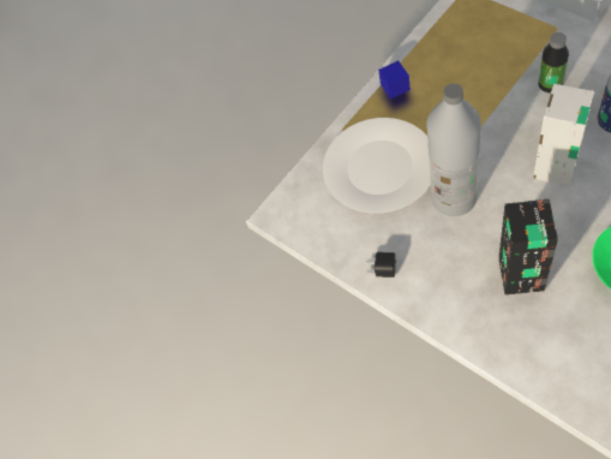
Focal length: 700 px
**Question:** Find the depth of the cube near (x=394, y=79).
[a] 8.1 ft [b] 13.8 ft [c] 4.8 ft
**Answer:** [c]

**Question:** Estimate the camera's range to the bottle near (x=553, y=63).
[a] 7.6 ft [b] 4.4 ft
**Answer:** [b]

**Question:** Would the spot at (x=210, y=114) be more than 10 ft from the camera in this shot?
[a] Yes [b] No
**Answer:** [b]

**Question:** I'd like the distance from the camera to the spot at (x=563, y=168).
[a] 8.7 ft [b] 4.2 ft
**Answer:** [b]

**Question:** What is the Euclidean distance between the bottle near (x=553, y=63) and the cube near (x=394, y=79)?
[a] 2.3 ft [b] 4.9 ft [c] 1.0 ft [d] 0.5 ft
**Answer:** [c]

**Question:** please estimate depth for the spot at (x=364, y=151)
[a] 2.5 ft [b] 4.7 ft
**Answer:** [b]

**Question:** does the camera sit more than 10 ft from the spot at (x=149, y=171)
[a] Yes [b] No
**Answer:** [b]

